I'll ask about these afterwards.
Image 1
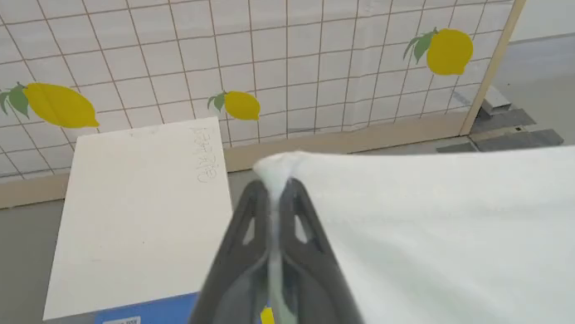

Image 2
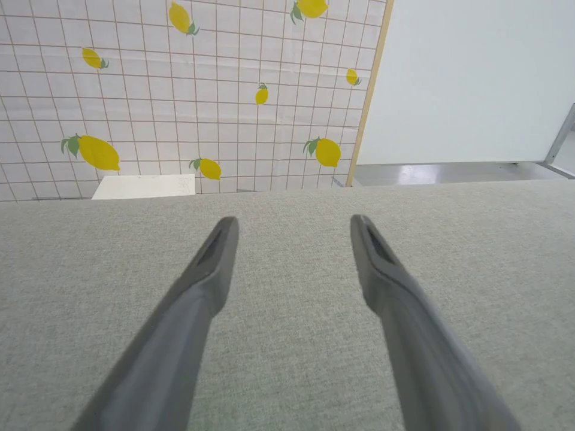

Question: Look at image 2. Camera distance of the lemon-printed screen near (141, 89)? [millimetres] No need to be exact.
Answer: 636

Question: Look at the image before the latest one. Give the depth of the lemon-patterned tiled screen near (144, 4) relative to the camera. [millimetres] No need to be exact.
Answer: 487

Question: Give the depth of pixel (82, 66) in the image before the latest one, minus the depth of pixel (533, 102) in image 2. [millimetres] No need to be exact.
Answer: -659

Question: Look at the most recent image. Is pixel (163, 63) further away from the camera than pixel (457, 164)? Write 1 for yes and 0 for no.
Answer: 0

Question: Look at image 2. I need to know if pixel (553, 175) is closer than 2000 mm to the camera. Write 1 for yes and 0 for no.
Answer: 1

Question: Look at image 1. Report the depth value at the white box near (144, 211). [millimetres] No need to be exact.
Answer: 518

